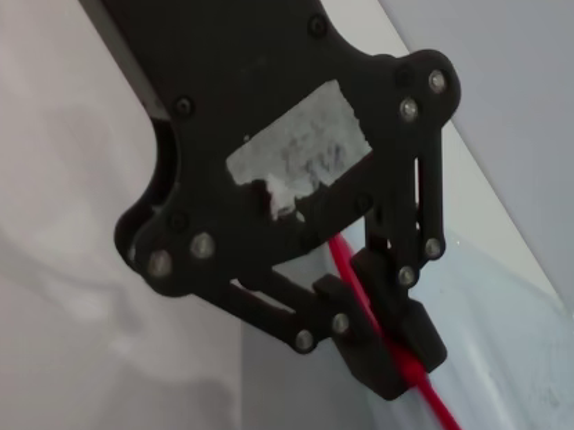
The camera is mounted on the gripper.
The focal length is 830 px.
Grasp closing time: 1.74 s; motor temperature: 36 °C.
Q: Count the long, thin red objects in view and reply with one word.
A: One
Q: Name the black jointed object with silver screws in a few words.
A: A robot gripper.
Q: Estimate the distance that separates the spot @ (x=509, y=353) and the point at (x=464, y=140).
A: 14cm
Q: how about the spot @ (x=509, y=353), is it farther than 90cm from the camera
A: no
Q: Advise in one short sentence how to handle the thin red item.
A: Hold it gently but firmly between the fingertips so it doesn't slip or get crushed.
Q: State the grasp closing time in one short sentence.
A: The grasp closing time is 1.74 s.
